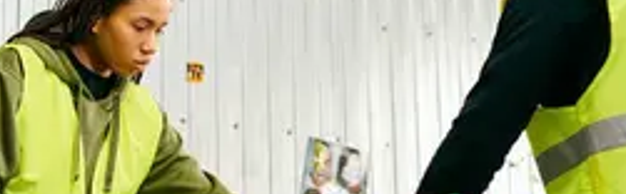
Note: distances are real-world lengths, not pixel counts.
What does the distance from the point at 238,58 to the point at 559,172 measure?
2377 mm

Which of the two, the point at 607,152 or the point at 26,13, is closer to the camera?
the point at 607,152

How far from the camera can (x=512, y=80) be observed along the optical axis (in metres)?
1.63

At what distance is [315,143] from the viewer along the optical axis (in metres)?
4.08

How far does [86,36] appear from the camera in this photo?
2.18m

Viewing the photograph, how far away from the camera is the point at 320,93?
4.16m

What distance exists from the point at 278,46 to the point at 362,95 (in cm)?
35

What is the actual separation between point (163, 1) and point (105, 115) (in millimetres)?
224

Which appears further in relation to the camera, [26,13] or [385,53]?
[385,53]

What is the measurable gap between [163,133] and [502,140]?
902 mm

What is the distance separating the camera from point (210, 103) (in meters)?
3.91

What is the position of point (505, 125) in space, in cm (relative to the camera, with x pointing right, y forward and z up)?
(24, 163, -4)

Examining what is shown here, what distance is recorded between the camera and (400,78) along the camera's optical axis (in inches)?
173

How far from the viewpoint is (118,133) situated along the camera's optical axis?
217 cm

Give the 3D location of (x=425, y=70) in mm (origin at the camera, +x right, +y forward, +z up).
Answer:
(385, 4456, 91)

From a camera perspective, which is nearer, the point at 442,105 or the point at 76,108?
the point at 76,108

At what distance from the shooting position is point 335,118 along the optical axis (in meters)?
4.17

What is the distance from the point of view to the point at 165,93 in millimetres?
3815

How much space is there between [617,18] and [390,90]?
2652mm

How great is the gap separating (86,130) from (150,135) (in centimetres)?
19

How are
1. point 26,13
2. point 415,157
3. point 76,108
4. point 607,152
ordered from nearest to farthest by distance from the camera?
point 607,152, point 76,108, point 26,13, point 415,157

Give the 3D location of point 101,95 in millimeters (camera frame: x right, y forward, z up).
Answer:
(-366, 2180, 2)

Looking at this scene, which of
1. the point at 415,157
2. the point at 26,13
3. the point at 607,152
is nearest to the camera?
the point at 607,152
